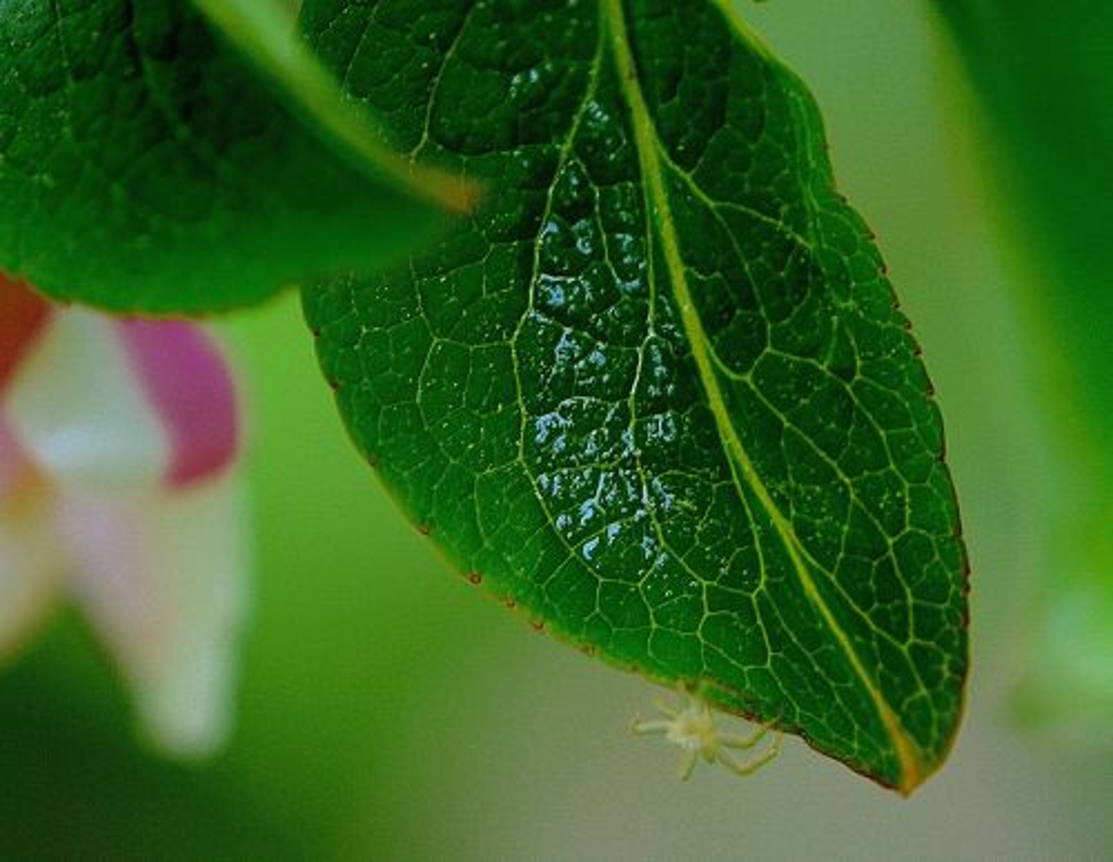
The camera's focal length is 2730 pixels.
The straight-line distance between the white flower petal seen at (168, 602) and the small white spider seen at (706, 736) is 3.1 centimeters.
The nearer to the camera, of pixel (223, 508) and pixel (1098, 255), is pixel (1098, 255).
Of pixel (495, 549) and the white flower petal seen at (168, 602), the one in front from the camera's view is pixel (495, 549).
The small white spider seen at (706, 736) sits 10.8 centimeters from the camera.
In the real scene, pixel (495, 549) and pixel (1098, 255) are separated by 2.5 centimeters, point to point.
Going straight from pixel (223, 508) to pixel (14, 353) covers 1.6 centimeters.
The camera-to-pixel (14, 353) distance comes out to 11.1 centimeters.
